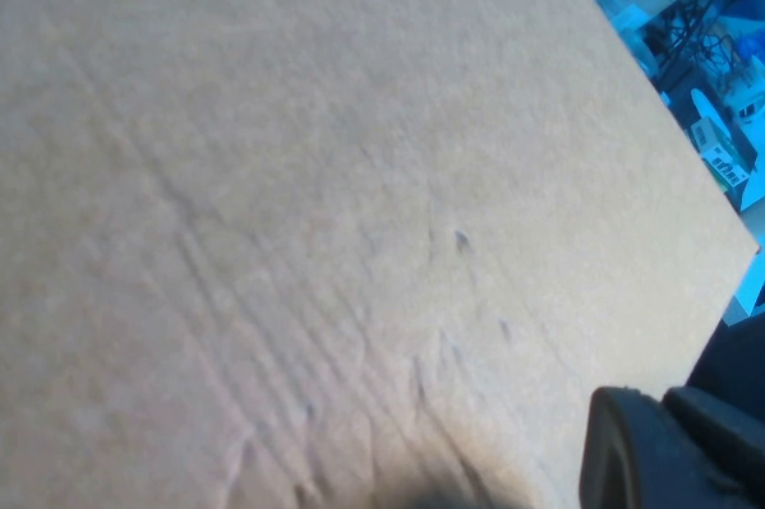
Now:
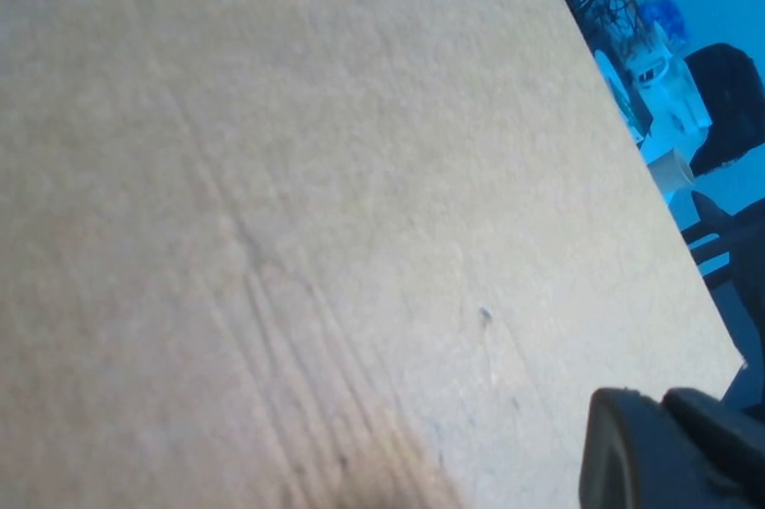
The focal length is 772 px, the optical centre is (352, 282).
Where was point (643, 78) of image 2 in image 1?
[743, 113]
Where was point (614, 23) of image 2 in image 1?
[709, 60]
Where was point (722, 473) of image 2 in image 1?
on the gripper
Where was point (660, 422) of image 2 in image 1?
on the gripper
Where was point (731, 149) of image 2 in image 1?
out of view
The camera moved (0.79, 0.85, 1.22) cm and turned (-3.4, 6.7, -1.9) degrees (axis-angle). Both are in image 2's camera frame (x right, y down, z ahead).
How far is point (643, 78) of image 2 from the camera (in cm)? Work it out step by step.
Match in image 1: (743, 113)
Lens distortion: small
Corrected for the turn = (743, 113) rotated by (3.4, -6.7, 1.9) degrees = (646, 85)
Shift in y = 85 - 78 = 7 px, too small to triangulate
Depth by eye ≈ 149.6 cm
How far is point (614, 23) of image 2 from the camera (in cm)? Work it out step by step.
Match in image 1: (709, 60)
Lens distortion: small
Corrected for the turn = (709, 60) rotated by (3.4, -6.7, 1.9) degrees = (617, 31)
Shift in y = 31 - 23 = 8 px, too small to triangulate
Depth by eye ≈ 142.6 cm
